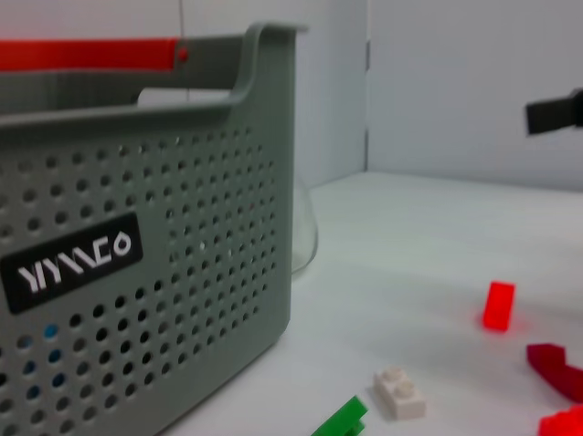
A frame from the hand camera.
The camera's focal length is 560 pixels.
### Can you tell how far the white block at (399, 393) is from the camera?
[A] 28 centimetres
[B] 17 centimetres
A

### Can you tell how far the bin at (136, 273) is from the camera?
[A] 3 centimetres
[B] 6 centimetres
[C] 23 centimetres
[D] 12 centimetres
C

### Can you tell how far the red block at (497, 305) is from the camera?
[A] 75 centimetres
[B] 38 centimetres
B

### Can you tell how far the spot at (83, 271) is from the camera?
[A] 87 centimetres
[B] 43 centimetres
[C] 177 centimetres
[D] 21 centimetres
D

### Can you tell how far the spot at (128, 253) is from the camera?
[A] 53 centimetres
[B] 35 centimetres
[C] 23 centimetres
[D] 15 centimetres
C

